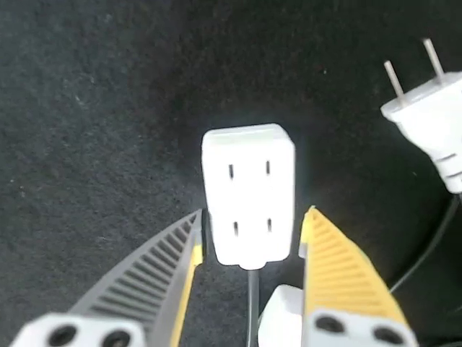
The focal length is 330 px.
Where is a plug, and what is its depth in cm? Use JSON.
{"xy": [247, 160], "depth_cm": 10.3}
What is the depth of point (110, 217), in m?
0.136
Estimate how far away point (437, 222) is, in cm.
13.5
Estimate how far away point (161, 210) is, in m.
0.135
